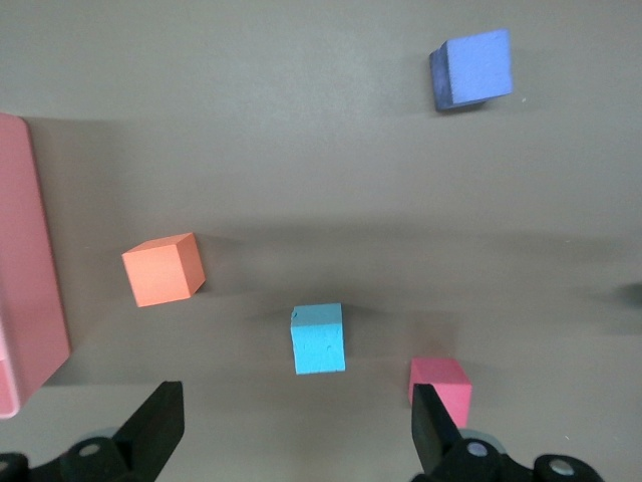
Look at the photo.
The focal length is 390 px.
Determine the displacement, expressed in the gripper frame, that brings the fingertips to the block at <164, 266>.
Left by 6.4 inches, then up by 0.7 inches, then forward by 9.9 inches
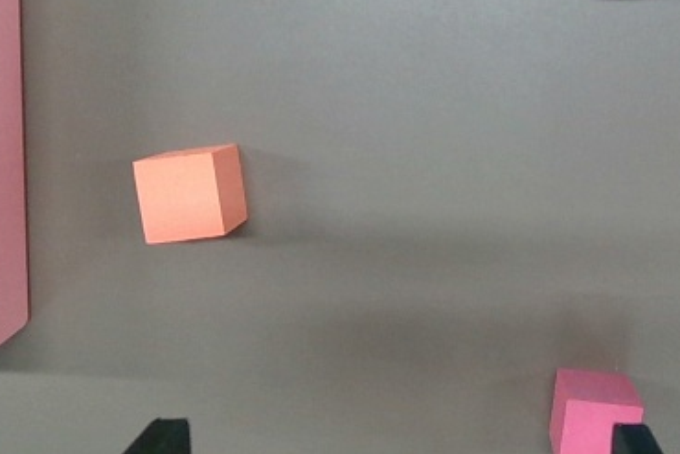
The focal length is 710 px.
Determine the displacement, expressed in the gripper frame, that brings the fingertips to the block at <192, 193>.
Left by 7.0 inches, then up by 0.5 inches, then forward by 14.0 inches
